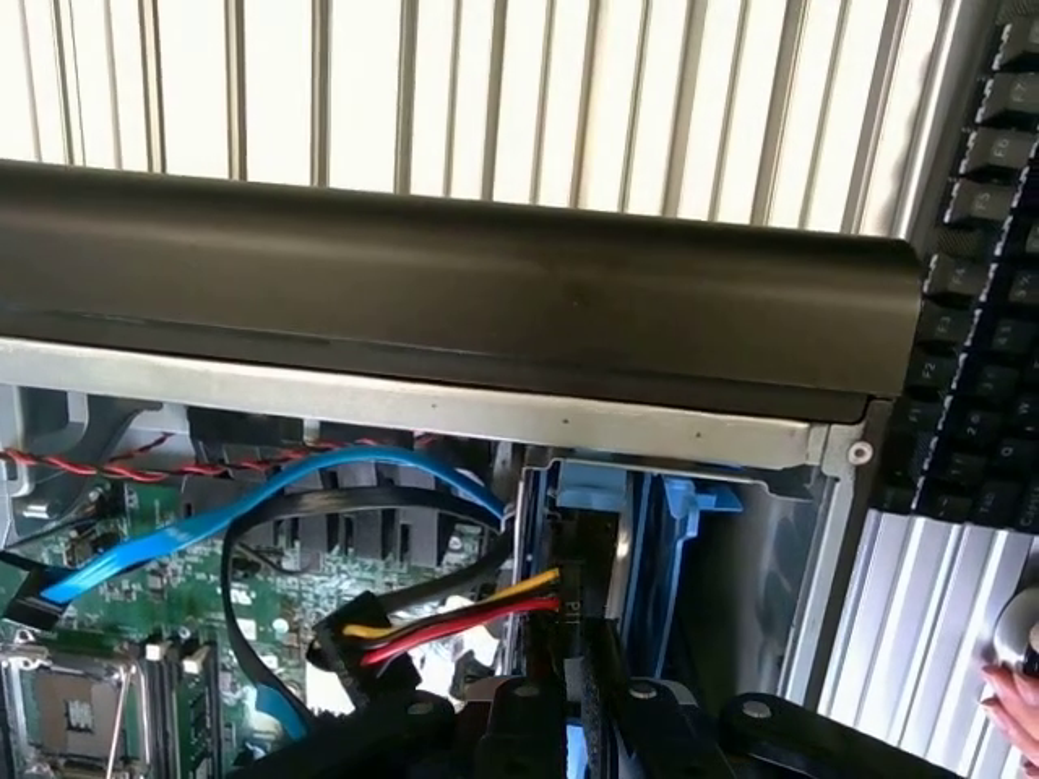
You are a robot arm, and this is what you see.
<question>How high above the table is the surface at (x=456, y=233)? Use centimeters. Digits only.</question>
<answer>16.9</answer>
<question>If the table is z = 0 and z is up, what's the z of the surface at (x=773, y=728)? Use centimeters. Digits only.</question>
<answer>22.1</answer>
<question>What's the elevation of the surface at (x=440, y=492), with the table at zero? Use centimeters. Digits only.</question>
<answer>10.3</answer>
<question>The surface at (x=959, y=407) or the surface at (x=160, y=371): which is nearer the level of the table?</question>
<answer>surface at (x=959, y=407)</answer>
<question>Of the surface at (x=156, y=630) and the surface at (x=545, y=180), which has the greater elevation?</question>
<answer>surface at (x=156, y=630)</answer>
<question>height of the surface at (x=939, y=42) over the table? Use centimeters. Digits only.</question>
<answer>0.0</answer>
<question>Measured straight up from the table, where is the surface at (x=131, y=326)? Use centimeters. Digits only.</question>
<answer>17.3</answer>
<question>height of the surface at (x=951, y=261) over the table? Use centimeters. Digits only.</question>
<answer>3.1</answer>
